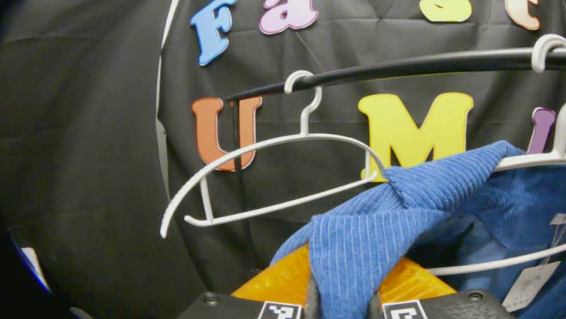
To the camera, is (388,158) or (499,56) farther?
(388,158)

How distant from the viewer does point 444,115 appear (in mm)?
515

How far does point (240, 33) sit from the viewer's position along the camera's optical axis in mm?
727

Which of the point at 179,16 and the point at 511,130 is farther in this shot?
the point at 179,16

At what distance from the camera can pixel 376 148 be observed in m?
0.600

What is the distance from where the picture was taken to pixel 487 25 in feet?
1.331

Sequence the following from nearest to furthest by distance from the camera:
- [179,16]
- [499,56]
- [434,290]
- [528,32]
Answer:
[434,290] < [499,56] < [528,32] < [179,16]

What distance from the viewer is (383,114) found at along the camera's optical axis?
57.7 centimetres

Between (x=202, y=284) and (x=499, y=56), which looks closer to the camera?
(x=499, y=56)

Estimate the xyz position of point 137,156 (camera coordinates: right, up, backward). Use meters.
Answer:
(-0.548, -0.002, -0.774)

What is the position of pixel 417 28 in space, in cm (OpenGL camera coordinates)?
(36.4, 42.7, -50.4)

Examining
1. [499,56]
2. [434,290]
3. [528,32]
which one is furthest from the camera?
[528,32]

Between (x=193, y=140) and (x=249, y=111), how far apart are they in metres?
0.296

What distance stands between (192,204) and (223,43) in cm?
70.3

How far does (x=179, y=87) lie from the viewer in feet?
2.847

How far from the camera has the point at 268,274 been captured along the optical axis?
0.103m

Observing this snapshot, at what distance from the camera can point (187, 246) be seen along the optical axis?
97.4 centimetres

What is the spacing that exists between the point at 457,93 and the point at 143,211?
1.130 meters

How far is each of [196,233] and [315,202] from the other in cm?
57.3

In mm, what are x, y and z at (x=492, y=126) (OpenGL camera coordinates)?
(575, 91, -472)

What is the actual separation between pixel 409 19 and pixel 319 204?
68.1 centimetres

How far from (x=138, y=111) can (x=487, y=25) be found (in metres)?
1.227

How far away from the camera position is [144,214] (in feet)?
2.578
